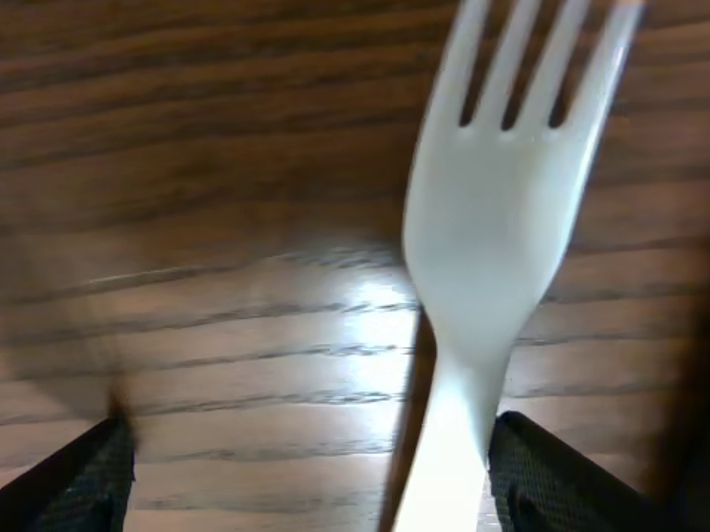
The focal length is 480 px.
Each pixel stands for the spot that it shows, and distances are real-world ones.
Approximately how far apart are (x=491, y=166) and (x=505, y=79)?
1.3 cm

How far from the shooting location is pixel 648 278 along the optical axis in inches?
3.56

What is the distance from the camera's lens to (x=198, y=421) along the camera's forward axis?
0.322 feet

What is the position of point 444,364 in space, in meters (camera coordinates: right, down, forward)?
(0.017, 0.019, 0.095)

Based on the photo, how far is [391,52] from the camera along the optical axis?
6.8cm

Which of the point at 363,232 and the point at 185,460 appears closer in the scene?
the point at 363,232

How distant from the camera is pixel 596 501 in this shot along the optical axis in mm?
63

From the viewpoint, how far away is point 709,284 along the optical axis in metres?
0.09

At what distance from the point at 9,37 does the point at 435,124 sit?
6.0 centimetres

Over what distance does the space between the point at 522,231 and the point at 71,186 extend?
73 mm

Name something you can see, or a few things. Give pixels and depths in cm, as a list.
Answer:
- white fork (497, 253): 8.4 cm

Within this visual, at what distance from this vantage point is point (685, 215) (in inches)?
3.33

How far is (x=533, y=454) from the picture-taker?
78 mm

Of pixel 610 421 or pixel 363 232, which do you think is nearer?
pixel 363 232

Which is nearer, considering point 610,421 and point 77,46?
point 77,46

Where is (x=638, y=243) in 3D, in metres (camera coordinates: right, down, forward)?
(0.049, -0.004, 0.087)

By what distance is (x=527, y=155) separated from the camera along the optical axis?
0.08m
